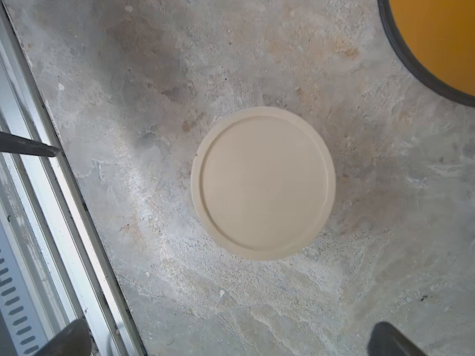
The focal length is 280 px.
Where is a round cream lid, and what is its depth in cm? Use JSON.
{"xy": [262, 182], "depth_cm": 16.1}
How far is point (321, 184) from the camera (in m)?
0.158
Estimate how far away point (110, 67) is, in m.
0.321
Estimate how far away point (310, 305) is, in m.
0.300
